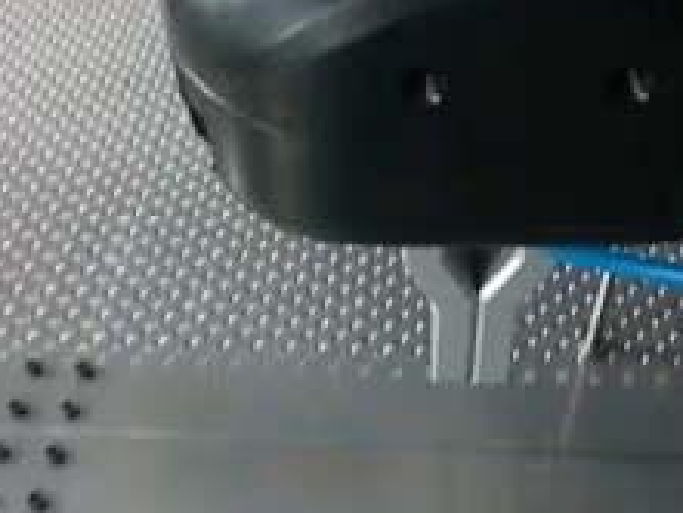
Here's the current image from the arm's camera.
<question>Work out how far the surface at [224, 211] is from the surface at [47, 505]. Use centimetres. Return JSON.</question>
<answer>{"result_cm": 25.0}</answer>
<question>Which object, the surface at [224, 211] or the surface at [84, 415], has more distance to the camera? Return JSON.</question>
<answer>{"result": "surface at [224, 211]"}</answer>
<question>How far do you reckon the surface at [84, 415] is from the surface at [16, 78] in centimetres? Return JSON.</question>
<answer>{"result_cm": 36.8}</answer>
<question>How far do you reckon the surface at [177, 304] is from the surface at [118, 387] in centimetres? Return JSON.</question>
<answer>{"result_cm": 7.3}</answer>
<question>Quick one: depth of the surface at [118, 387] in centimetres? Return JSON.</question>
<answer>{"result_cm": 56.0}</answer>
<question>Does the surface at [16, 78] fall at a range of less than 50 centimeters from the camera? Return JSON.</question>
<answer>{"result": false}</answer>
<question>Is the camera closer to the surface at [47, 505] than to the surface at [177, 304]? Return JSON.</question>
<answer>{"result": true}</answer>
